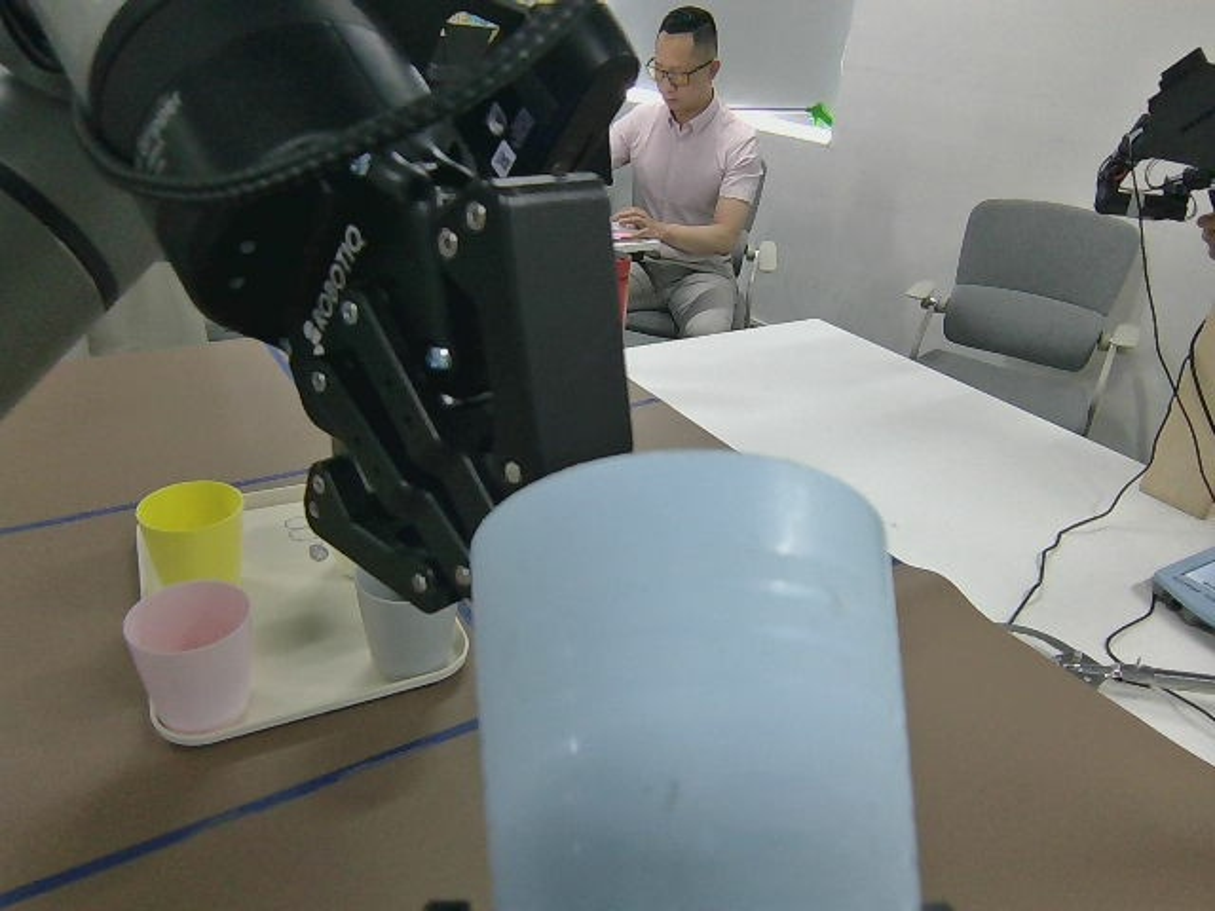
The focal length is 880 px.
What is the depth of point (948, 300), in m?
2.56
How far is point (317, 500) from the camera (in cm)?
24.9
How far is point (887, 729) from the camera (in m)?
0.13
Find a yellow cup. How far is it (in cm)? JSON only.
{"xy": [192, 520], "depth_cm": 70.5}
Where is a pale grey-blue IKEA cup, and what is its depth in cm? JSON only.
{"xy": [690, 678], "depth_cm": 11.5}
